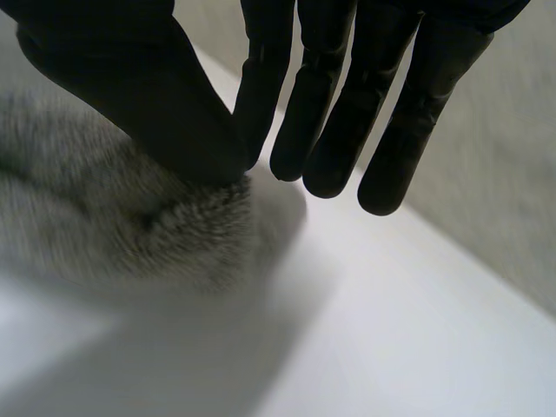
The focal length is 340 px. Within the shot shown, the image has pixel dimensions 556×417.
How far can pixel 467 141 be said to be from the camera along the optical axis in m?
0.532

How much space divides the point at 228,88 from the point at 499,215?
1.675 feet

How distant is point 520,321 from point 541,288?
93 mm

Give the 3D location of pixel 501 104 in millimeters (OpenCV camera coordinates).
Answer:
(336, -150, 503)

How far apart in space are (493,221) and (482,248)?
0.048 meters

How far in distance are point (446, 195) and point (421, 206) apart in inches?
1.70

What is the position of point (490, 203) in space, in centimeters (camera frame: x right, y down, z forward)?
(33.9, -0.3, 53.4)

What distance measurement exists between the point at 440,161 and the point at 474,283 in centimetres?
19.7

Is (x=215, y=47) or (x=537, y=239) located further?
(x=215, y=47)

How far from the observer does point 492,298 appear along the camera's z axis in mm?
487

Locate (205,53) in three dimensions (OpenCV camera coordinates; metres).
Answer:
(-0.146, -0.321, 0.717)

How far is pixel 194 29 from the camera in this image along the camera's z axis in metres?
0.723

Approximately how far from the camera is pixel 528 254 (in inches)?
20.63

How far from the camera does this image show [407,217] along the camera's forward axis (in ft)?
1.812

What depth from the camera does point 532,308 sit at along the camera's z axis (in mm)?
515

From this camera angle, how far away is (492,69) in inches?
19.70

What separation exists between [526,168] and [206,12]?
65.0cm

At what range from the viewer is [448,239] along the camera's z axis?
1.846ft

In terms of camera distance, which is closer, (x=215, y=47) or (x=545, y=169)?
(x=545, y=169)

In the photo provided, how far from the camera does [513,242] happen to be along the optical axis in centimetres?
53.0
